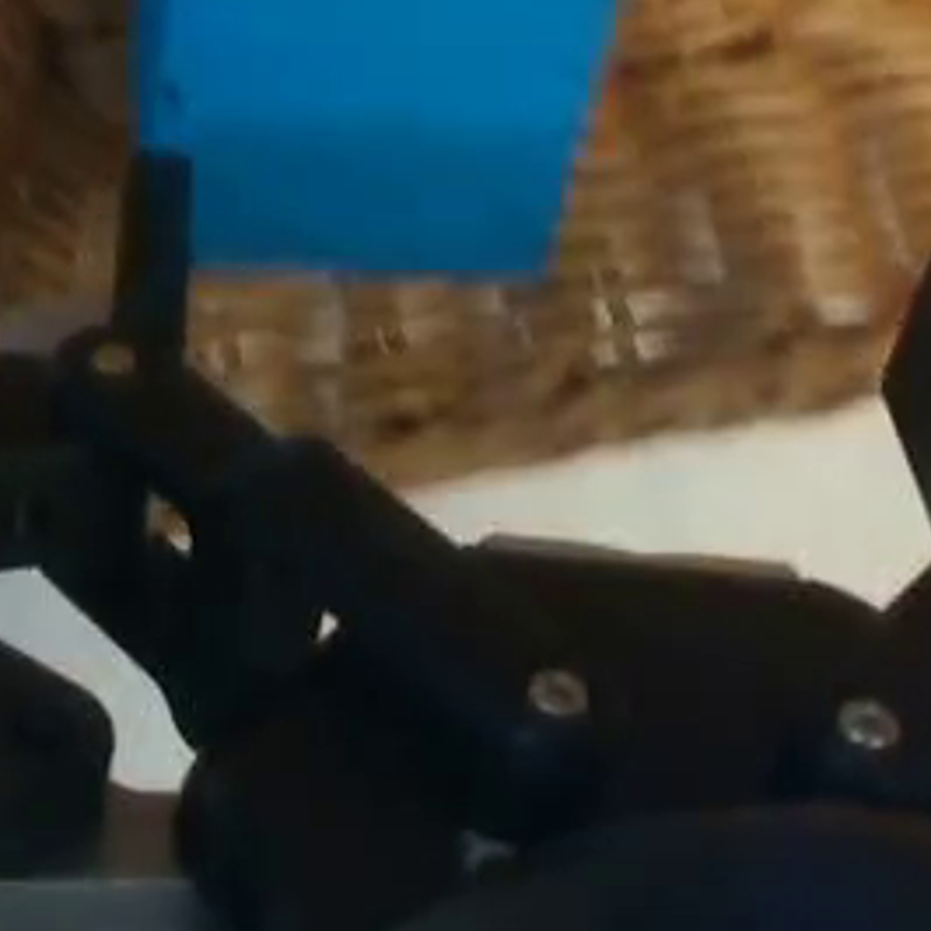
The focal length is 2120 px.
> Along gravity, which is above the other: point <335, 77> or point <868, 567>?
Point <335, 77>.
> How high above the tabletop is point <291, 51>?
About 6.8 cm.
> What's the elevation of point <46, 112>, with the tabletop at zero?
About 2.1 cm.
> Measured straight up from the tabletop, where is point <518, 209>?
About 6.8 cm.
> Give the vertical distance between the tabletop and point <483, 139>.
About 6.8 cm.
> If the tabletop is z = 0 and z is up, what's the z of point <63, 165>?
About 2.4 cm.
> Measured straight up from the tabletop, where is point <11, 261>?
About 3.6 cm.
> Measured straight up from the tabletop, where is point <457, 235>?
About 6.8 cm.
